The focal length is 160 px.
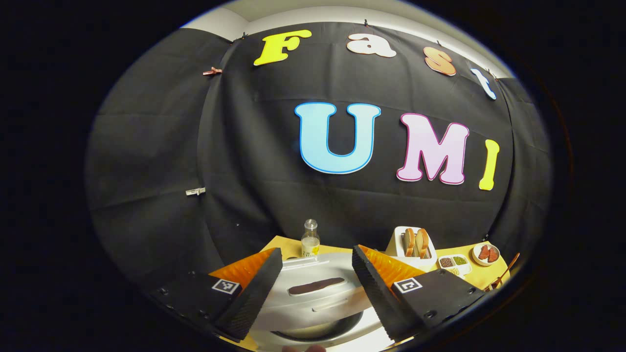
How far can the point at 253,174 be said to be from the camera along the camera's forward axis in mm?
632

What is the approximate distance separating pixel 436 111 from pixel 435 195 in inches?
15.61

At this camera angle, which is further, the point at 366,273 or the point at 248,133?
the point at 248,133

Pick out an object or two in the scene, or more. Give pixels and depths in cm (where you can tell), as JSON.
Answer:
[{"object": "inner pot", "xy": [318, 332]}, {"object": "small plate", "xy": [486, 254]}, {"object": "small glass bottle", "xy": [310, 239]}, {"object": "white toaster", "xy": [396, 243], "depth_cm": 36.4}, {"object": "white rice cooker", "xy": [313, 303]}]

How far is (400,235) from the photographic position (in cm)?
39.4

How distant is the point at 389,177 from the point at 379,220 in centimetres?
20.2

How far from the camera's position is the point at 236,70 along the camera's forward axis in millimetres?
546

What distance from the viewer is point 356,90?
49.6 centimetres

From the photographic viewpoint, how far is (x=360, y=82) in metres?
0.484

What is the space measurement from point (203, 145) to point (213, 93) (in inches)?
12.64

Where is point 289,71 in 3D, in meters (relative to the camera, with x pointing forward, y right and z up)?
(0.516, -0.105, 0.519)

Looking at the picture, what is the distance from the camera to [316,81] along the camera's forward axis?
1.682 feet

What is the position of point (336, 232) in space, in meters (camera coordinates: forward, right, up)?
(0.619, 0.097, -0.260)

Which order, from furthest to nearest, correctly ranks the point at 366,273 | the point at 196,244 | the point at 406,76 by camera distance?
the point at 196,244
the point at 406,76
the point at 366,273

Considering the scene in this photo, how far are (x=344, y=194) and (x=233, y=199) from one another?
1.690 feet

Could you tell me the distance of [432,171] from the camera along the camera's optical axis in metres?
0.492

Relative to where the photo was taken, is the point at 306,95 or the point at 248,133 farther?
the point at 248,133

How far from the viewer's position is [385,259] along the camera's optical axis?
0.106 m
